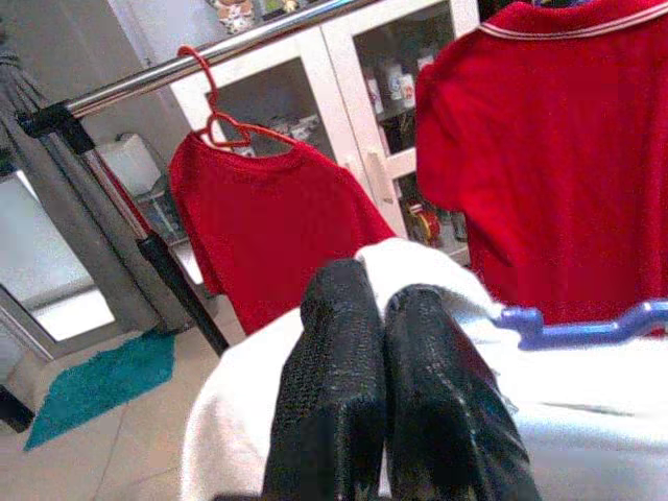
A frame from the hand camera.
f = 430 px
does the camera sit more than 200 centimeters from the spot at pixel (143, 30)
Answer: no
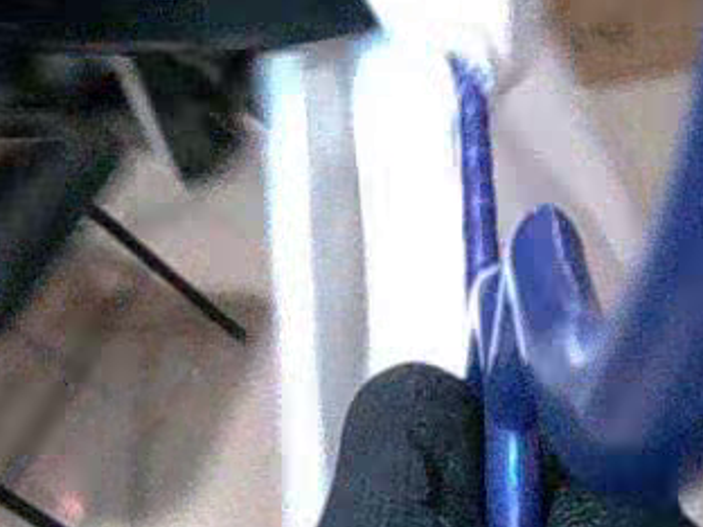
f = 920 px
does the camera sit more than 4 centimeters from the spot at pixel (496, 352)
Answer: yes
